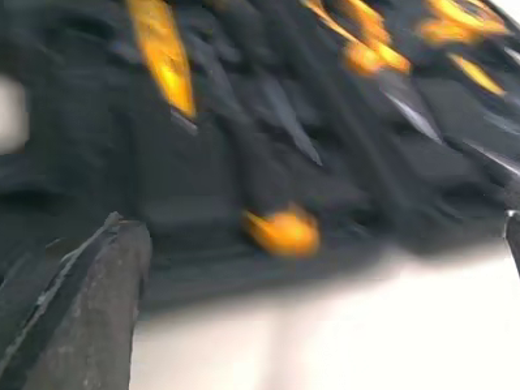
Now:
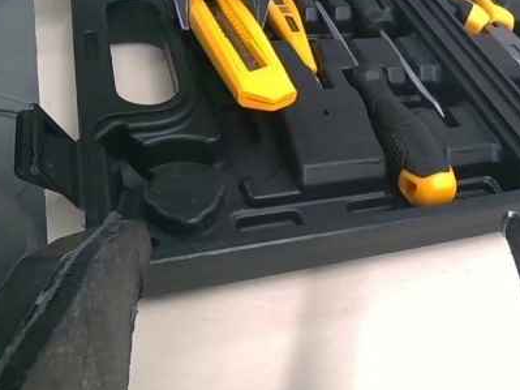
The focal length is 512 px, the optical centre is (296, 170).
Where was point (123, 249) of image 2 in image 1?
on the gripper
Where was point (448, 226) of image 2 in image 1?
[297, 276]
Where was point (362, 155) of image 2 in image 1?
[216, 201]
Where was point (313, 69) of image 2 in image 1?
[186, 112]
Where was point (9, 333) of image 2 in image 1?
on the gripper
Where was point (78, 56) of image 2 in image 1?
out of view
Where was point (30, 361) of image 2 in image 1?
on the gripper
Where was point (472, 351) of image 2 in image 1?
out of view
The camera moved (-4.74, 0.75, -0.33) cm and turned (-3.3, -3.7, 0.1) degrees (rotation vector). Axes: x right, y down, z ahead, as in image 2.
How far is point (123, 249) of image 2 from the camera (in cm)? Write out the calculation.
In image 1: it moves with the camera, so can't triangulate
Depth by eye ≈ 8.6 cm
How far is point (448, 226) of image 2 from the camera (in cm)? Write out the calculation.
In image 1: (297, 276)
Lens distortion: small
With the camera's turn undone = (297, 276) rotated by (3.3, 3.7, -0.1) degrees = (330, 246)
Disparity in x = 330 - 448 = -118 px
Pixels from centre = 330 - 296 = 34 px
Depth = (focal length · move right - pixels from centre · move ahead) / disparity = (512 · (-4.74) - 34 · (-0.33)) / (-118) = (-2426.88 - (-11.22)) / (-118) = -2415.66 / (-118) = 20.5 cm
